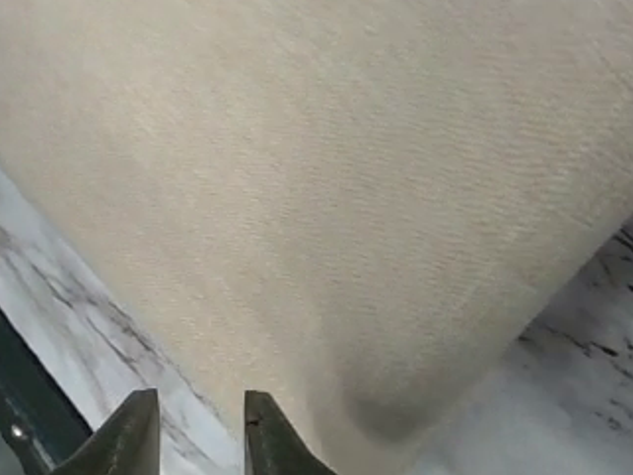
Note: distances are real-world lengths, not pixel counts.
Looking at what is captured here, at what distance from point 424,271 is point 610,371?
35 millimetres

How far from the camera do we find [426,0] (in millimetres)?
128

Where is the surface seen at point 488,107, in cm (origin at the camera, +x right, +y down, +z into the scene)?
(2.6, -2.0, 12.5)

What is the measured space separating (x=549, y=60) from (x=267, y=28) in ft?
0.195

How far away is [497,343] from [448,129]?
0.040m

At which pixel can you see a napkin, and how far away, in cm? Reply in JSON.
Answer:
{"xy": [346, 105], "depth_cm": 14.6}

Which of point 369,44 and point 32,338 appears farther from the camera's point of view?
point 32,338

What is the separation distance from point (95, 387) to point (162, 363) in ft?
0.243

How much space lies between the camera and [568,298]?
134 millimetres

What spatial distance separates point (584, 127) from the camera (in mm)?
115

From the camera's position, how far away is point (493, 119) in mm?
125

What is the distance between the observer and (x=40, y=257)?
30.3 cm

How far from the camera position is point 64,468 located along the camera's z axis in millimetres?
98

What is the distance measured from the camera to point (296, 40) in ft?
0.492

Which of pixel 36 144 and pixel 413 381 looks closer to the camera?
pixel 413 381

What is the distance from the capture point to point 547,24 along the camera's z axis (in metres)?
0.115

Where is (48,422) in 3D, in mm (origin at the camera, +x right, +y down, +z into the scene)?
(-141, 97, 390)

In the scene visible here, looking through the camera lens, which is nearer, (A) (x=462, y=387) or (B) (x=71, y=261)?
(A) (x=462, y=387)
